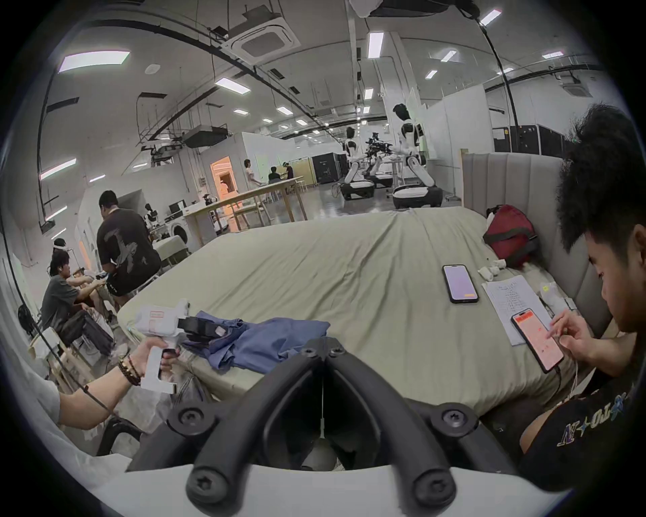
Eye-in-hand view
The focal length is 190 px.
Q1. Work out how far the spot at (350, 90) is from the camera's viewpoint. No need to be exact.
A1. 5.9 meters

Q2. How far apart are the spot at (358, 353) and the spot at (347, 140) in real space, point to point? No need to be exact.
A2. 4.0 meters

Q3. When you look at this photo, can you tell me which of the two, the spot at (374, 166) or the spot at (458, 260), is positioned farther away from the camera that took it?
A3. The spot at (374, 166)

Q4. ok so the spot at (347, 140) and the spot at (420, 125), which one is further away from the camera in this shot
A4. The spot at (347, 140)

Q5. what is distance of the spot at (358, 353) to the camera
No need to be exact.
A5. 0.3 meters

